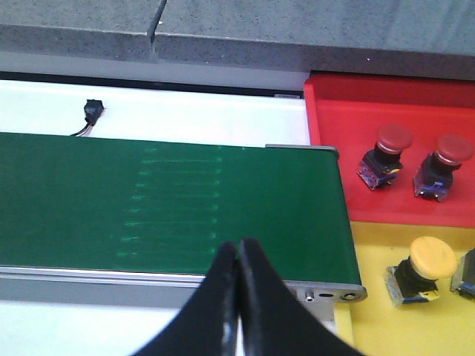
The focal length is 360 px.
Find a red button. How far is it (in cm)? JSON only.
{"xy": [456, 148], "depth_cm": 38.5}
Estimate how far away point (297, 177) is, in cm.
36.6
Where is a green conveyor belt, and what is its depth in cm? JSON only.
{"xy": [87, 203], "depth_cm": 33.6}
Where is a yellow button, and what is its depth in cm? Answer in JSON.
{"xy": [433, 257], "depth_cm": 30.3}
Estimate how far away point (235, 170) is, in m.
0.369
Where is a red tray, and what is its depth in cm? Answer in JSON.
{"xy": [349, 107], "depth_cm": 54.2}
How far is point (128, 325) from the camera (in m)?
0.336
